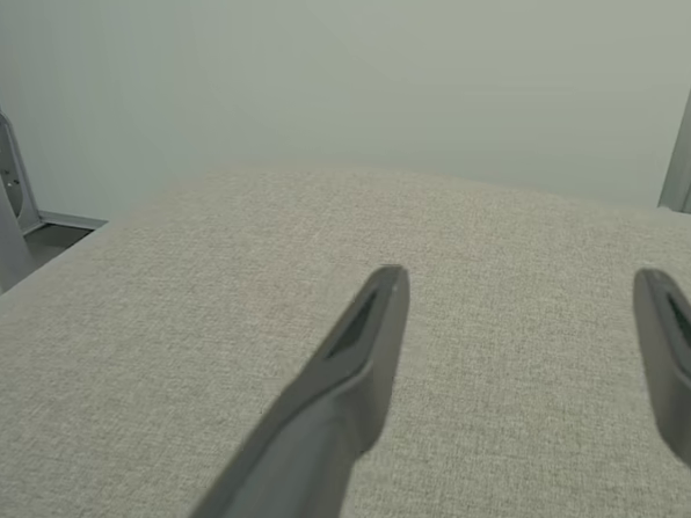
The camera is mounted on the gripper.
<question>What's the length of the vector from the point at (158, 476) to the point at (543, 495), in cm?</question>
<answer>14.9 cm</answer>
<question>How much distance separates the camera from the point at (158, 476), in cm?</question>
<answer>24.2 cm</answer>
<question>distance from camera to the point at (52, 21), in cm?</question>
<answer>86.6 cm</answer>
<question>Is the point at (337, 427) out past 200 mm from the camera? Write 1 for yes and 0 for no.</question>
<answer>0</answer>
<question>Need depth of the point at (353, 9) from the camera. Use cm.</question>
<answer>72.3 cm</answer>
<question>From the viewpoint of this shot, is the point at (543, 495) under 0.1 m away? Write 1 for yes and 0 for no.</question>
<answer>0</answer>
